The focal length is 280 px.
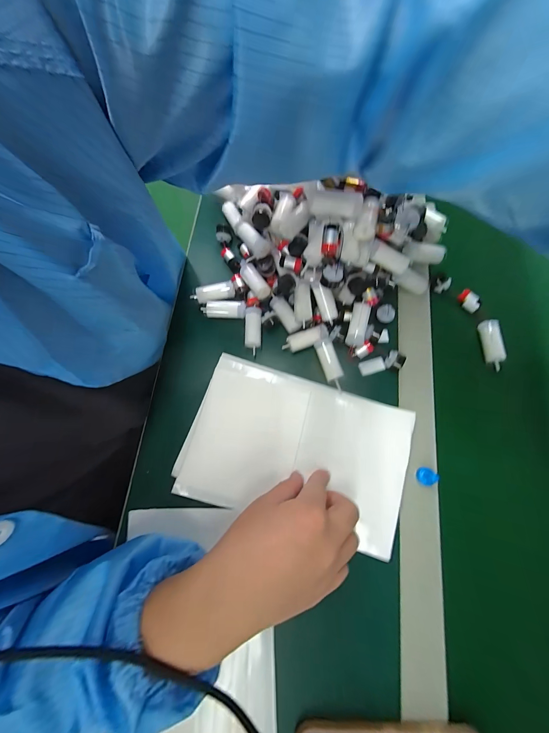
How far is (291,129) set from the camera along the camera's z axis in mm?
174

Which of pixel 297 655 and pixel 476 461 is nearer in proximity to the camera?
pixel 297 655

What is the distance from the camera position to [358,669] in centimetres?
28.2

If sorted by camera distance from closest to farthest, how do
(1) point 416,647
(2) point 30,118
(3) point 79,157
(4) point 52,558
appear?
(2) point 30,118 < (3) point 79,157 < (4) point 52,558 < (1) point 416,647

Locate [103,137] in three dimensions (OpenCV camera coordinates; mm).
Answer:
(-93, -125, 152)

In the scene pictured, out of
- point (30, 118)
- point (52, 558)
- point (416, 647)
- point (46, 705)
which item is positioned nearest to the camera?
point (30, 118)

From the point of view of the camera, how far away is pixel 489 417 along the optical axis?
1.808 ft

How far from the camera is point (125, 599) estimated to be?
0.664ft

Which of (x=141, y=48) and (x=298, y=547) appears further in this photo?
(x=298, y=547)

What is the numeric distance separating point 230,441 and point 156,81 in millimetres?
295

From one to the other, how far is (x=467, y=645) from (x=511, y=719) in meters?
0.065

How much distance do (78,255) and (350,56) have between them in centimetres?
18.8

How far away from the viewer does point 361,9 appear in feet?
0.460

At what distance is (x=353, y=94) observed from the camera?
15.8 centimetres

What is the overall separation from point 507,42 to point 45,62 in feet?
0.702

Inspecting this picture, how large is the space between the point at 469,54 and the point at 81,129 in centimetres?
20.0

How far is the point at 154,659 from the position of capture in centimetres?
18.1

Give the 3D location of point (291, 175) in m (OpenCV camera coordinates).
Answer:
(0.014, -0.152, 0.223)

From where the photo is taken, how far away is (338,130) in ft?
0.583

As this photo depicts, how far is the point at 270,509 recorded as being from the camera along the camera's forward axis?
0.747 feet

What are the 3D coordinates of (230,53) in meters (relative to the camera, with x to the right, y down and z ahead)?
(-0.022, -0.153, 0.137)

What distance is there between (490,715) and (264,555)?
37.7 centimetres

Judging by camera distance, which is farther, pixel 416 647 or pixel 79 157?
pixel 416 647
